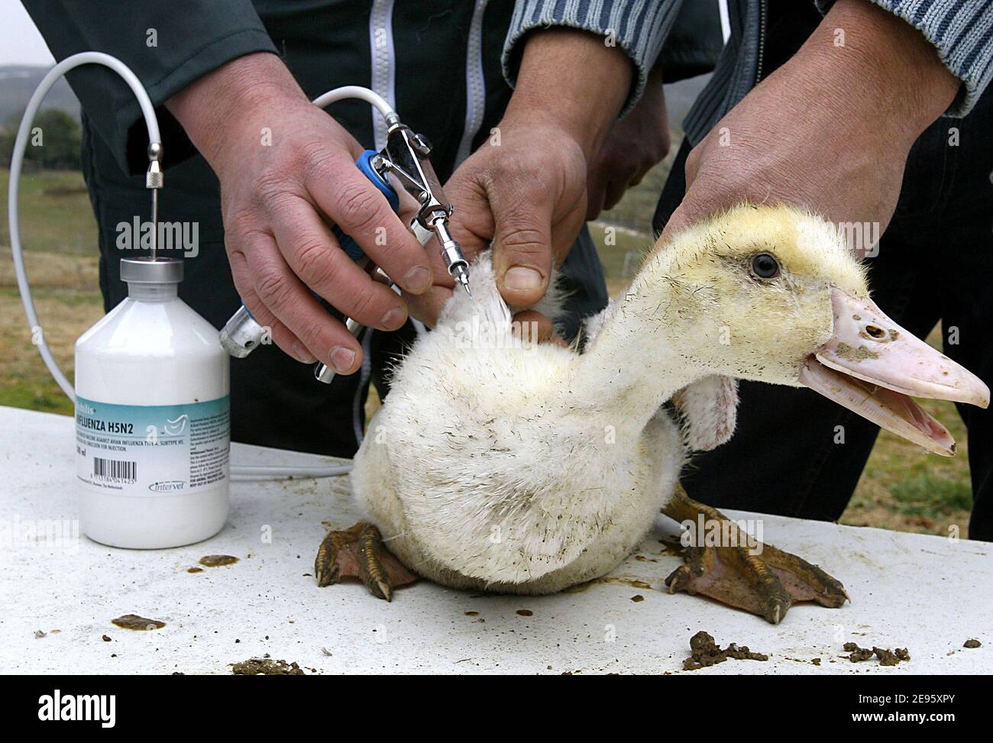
Prompt: Kindly provide the distance between the vaccination syringe gun seen at x=405, y=200 and the duckling seen at x=603, y=423. A rough figure will do.
Response: Approximately 16cm

Prompt: How much distance separates the camera from the vaccination syringe gun? A rough figure will do.
Response: Approximately 75cm

Prompt: How far does the camera sit from the white vaccine bottle? A rough figure will do.
Response: Approximately 76cm

Prompt: Give the true size of the metal bottle cap along its longest axis. A rough figure will do.
Response: Approximately 3cm

Prompt: The white vaccine bottle: how wide? A rough figure will do.
Response: Approximately 8cm

Prompt: Planning a pinch grasp on the duckling seen at x=603, y=423: how wide is it? A rough figure will do.
Response: Approximately 19cm

Prompt: Estimate how far the metal bottle cap seen at x=151, y=270 lies from the white vaccine bottle seen at x=151, y=417 in the physical scene. A rough figure will do.
Response: Approximately 8cm

